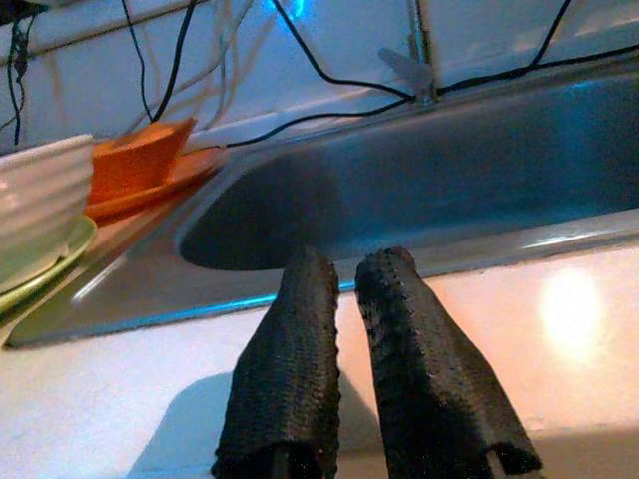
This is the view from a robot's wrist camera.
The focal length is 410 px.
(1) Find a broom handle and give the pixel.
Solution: no broom handle visible
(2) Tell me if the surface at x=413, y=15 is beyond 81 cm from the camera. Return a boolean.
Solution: false
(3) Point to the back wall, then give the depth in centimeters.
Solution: x=339, y=45, 51.8 cm
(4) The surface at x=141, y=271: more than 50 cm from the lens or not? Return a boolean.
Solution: false
